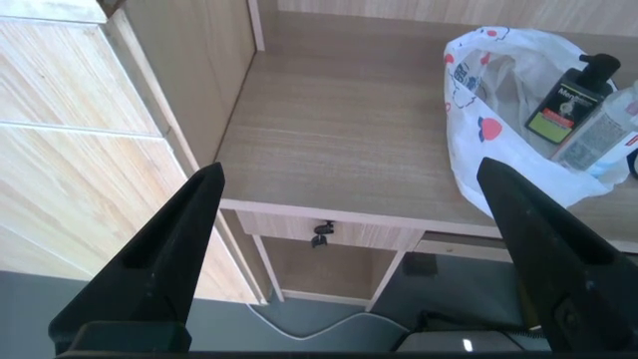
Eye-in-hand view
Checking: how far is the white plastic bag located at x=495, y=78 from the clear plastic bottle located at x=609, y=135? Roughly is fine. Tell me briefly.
Just about 26 cm.
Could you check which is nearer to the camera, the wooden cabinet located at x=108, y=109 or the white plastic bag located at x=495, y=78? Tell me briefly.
Going with the wooden cabinet.
